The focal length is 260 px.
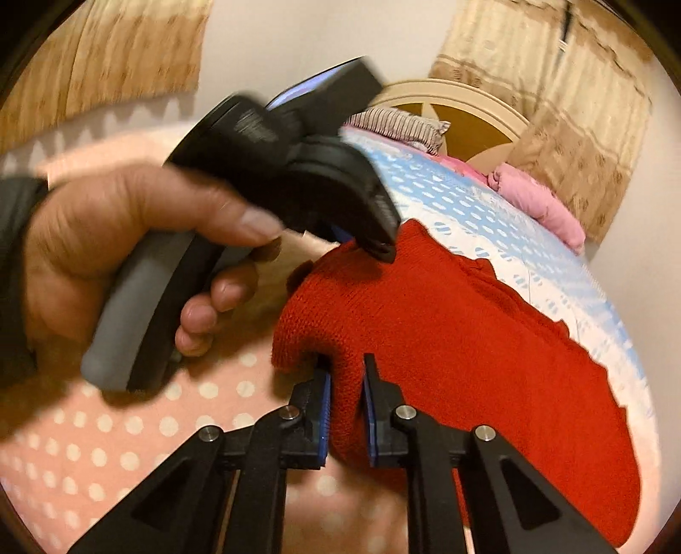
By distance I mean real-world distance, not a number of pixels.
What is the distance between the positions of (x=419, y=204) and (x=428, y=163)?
2.004 feet

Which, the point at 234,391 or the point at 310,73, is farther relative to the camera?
the point at 310,73

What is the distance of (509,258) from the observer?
38.8 centimetres

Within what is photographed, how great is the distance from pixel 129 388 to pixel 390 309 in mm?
156

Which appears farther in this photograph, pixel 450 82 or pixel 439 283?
pixel 450 82

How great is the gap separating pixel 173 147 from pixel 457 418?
24.84 inches

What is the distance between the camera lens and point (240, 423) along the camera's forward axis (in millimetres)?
107

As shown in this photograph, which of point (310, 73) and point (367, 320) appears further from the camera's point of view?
point (310, 73)

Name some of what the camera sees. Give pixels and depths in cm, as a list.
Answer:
- sweater [468, 341]: 17.5 cm

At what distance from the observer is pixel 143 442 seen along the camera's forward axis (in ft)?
0.266

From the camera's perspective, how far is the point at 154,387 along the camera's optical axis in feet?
0.327

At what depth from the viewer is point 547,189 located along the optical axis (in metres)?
1.062

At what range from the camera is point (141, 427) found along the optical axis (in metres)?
0.087

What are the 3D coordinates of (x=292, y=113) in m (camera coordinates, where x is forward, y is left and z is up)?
(0.100, 0.024, 0.084)

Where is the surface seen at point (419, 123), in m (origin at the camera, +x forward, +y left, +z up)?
(1.232, -0.440, 0.983)

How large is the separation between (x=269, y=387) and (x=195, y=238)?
8.2cm

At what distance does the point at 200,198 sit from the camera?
87 mm

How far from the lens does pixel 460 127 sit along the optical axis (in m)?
1.275
